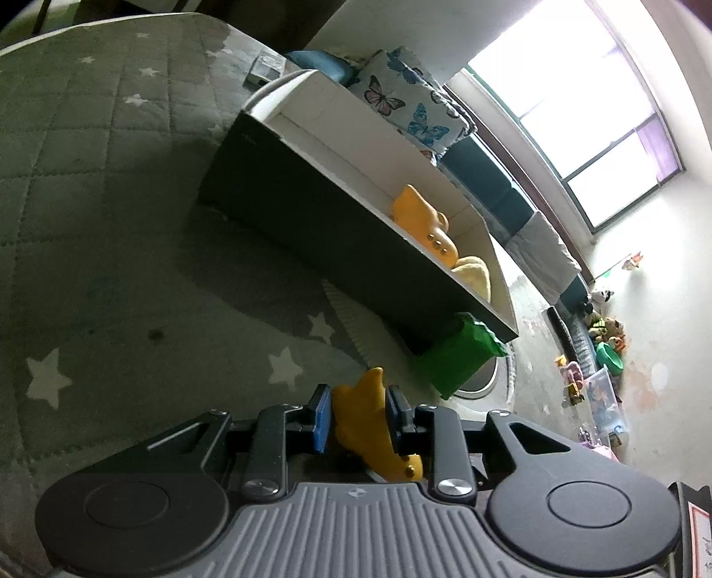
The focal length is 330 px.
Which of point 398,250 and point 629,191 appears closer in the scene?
point 398,250

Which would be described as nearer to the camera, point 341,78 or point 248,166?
point 248,166

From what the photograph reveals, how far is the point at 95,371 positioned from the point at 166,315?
0.049 meters

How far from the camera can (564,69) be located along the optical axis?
5.593 feet

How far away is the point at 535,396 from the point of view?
1.344 ft

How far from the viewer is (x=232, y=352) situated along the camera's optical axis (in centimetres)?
16.4

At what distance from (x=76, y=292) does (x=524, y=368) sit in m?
0.496

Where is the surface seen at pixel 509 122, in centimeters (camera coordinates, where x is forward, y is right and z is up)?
(207.2, 117.6, 147.2)

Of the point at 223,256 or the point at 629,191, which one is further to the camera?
the point at 629,191

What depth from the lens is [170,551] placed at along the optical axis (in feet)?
0.124

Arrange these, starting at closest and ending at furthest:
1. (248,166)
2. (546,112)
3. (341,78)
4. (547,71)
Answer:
(248,166) < (341,78) < (547,71) < (546,112)

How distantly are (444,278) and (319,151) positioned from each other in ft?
0.672

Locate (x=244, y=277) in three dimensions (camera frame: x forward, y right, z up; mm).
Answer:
(192, -69, 21)

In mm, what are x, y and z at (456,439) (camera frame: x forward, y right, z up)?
(82, 26, -34)

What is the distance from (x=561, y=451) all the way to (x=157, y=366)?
160 millimetres

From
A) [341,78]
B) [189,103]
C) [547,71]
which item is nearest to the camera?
[189,103]

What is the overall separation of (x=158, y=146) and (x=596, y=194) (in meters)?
3.328

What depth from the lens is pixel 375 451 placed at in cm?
14.3

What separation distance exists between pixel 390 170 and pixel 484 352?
0.769ft

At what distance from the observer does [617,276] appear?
213.4 cm

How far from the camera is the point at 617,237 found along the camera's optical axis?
2.302m

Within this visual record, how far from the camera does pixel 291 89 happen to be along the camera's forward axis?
24.3cm

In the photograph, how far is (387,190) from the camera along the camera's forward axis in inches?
14.65
